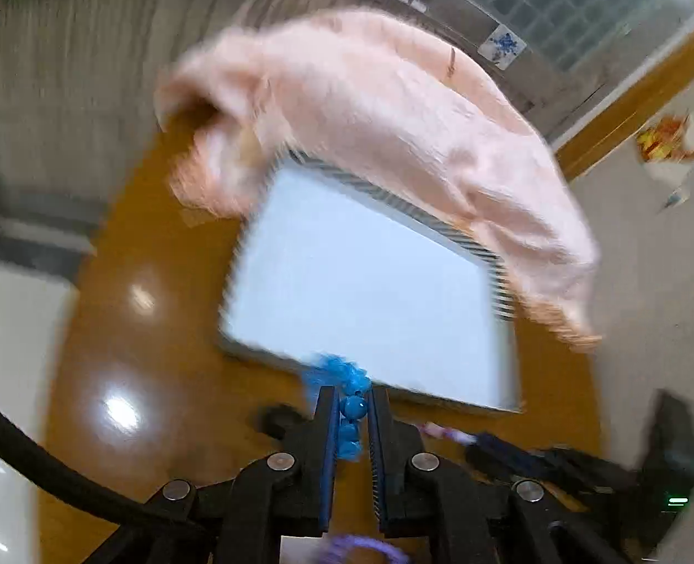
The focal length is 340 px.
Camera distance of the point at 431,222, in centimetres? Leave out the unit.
42.3

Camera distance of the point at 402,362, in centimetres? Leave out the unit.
33.4

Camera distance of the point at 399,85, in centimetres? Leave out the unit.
39.0

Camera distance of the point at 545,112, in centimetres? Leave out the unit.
62.6

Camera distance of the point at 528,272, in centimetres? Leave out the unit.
51.9

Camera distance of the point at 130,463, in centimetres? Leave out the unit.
18.1

